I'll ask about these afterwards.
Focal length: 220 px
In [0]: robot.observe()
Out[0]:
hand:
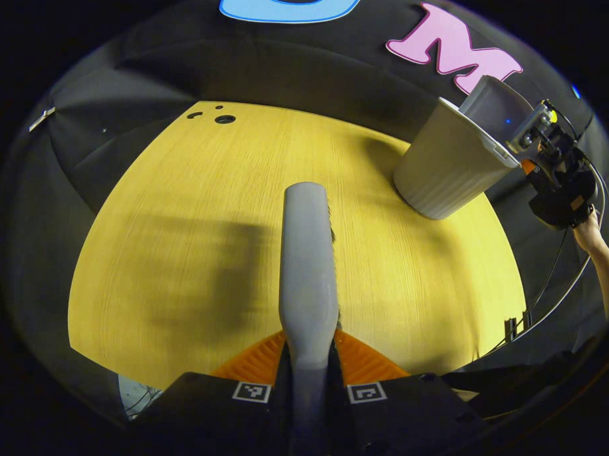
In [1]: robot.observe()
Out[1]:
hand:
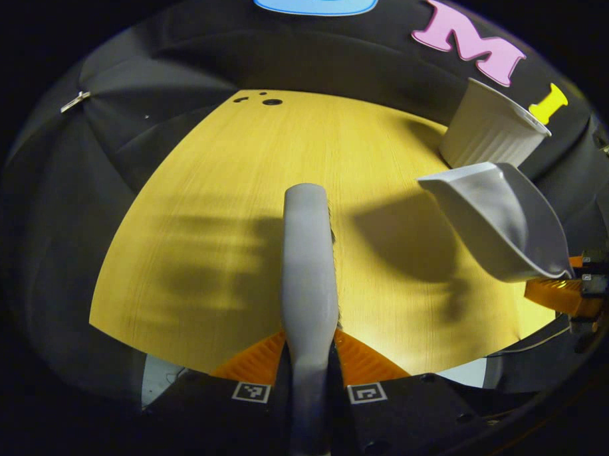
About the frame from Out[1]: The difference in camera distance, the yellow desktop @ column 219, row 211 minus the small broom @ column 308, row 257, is 12.0 centimeters.
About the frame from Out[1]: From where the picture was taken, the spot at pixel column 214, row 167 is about 28.8 centimeters away.
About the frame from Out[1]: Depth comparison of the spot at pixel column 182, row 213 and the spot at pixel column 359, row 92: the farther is the spot at pixel column 359, row 92.
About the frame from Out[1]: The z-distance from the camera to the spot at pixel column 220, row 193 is 26.1 centimeters.
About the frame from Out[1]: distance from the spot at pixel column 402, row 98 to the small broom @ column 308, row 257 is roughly 64.5 centimeters
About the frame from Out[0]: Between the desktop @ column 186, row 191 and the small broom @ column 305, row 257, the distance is 26.2 centimeters.
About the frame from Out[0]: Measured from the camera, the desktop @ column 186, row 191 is 29.0 centimeters away.
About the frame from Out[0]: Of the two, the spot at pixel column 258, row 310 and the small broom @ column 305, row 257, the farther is the spot at pixel column 258, row 310.
